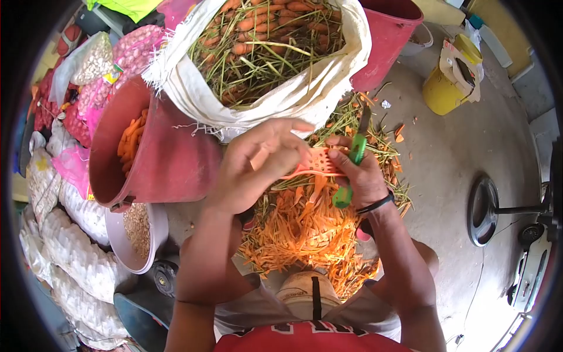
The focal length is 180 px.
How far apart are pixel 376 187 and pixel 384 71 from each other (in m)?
0.747

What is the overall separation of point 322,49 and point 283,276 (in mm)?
870

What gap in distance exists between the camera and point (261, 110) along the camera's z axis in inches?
11.75

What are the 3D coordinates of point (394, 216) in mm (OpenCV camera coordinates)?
(161, 54, 239)

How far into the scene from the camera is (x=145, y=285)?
0.603m

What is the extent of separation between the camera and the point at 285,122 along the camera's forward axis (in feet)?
0.575

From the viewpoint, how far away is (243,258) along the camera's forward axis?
0.774 m

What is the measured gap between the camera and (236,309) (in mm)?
305

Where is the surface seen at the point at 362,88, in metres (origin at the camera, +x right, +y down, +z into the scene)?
(0.388, -0.489, 0.808)

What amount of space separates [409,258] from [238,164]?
11.22 inches

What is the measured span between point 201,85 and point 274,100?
0.507 ft

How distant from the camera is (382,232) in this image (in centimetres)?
25.4

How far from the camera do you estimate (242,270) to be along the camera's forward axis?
0.774 m

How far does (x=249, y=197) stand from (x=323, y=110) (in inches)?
14.14

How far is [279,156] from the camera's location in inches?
6.44

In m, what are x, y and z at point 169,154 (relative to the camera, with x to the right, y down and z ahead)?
(-0.342, -0.075, 0.433)

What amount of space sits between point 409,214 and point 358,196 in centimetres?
70.2

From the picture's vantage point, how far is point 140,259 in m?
0.693
